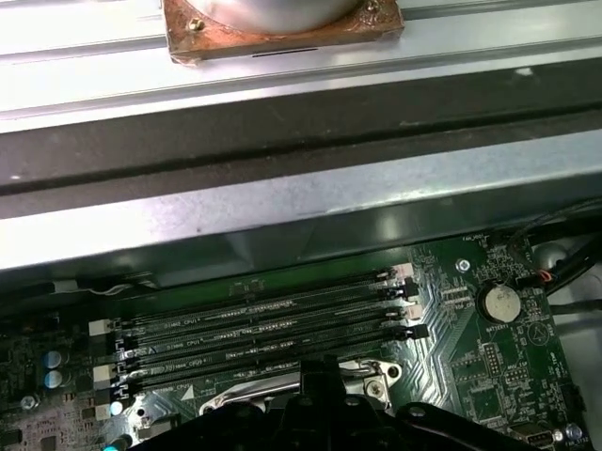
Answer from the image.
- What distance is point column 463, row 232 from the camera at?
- 20.4 centimetres
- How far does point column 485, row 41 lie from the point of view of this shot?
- 26.5 centimetres
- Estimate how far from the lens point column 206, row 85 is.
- 24.1 centimetres
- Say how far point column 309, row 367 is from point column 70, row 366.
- 12.4 centimetres
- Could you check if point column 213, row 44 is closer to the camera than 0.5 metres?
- yes
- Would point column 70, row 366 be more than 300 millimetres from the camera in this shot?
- no
